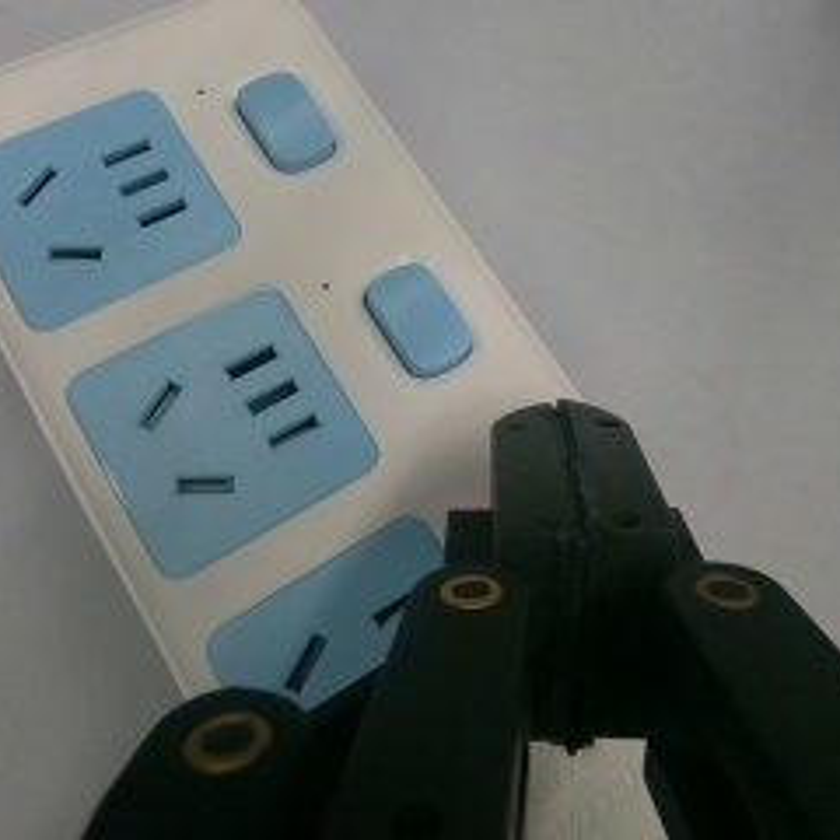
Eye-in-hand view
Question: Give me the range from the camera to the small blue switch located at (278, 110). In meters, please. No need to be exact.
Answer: 0.13 m

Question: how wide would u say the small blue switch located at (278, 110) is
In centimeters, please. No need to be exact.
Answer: 1 cm

